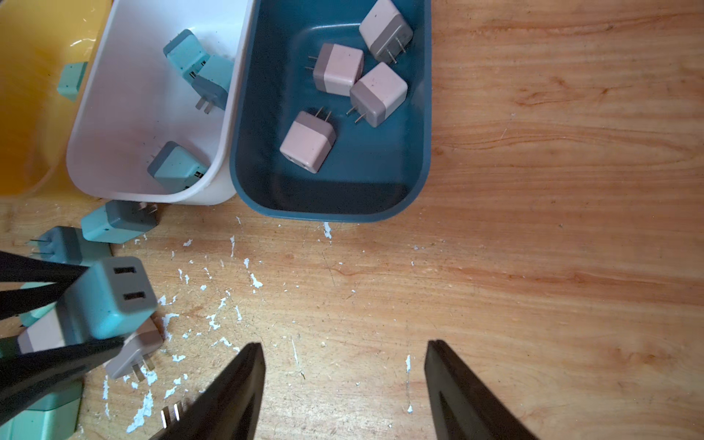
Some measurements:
Which would the camera see as farther away: pixel (x=477, y=205) or pixel (x=165, y=94)? -> The farther one is pixel (x=165, y=94).
What depth does the camera see pixel (x=252, y=275) at? (Unit: inches) -> The depth is 10.0 in.
Can you tell how far pixel (x=543, y=48) is from the camera? (Unit: inches) -> About 10.4 in from the camera.
